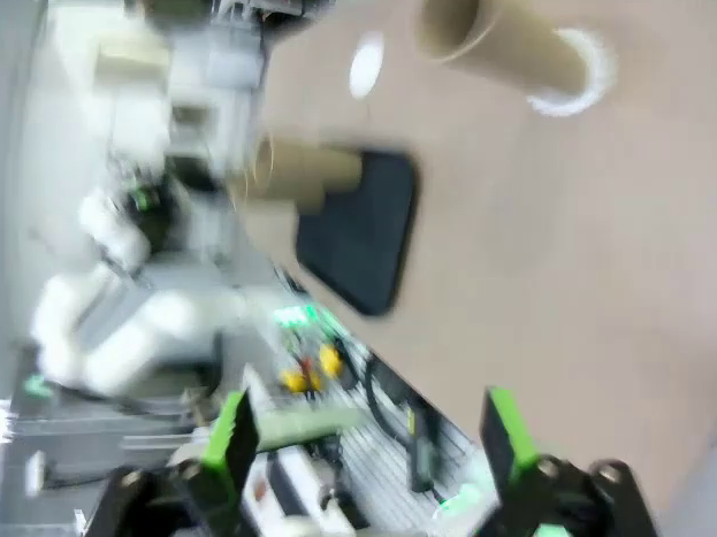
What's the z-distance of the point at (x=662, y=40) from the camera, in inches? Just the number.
10.0
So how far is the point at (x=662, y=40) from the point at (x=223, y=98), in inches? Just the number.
172.8
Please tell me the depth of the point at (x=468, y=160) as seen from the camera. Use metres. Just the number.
0.466
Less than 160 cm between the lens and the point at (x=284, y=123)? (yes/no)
Yes.
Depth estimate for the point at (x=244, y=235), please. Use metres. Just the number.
3.971
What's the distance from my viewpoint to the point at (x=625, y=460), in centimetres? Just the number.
29.3
